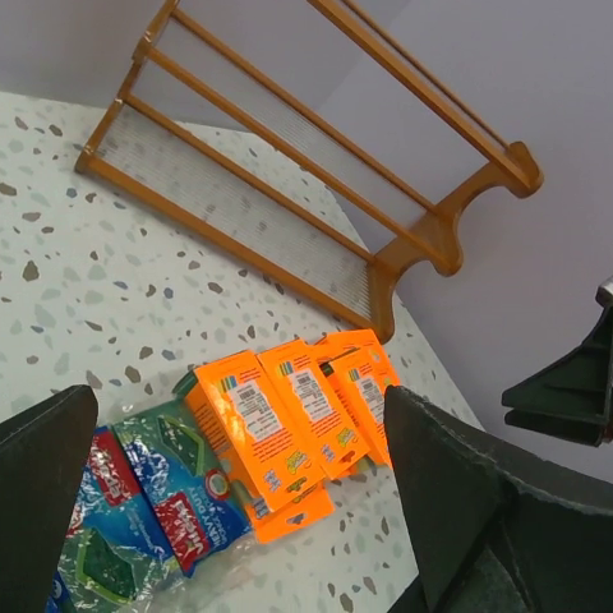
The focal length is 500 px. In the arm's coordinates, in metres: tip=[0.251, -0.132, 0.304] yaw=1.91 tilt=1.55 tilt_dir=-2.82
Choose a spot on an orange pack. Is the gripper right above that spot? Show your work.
Orange pack: at (312, 401)
Spot straight below the gripper: (3, 581)
Offset right in the picture ≈ 0.210 m
Offset up in the picture ≈ 0.165 m
Picture right, in the arm's axes = (cos(yaw), sin(yaw)) = (cos(1.91), sin(1.91)) = (-0.333, 0.943)
Picture up, in the arm's axes = (-sin(yaw), cos(yaw)) = (-0.943, -0.333)
Move = offset right × picture right + offset up × picture up = 0.210 × (-0.333, 0.943) + 0.165 × (-0.943, -0.333) = (-0.226, 0.143) m
Target = tip + move = (0.251, -0.132) + (-0.226, 0.143) = (0.025, 0.011) m
Length of the move = √((-0.226)² + 0.143²) = 0.267 m
Lined up (within 0.02 m)? 0.267 ≥ 0.02, so no
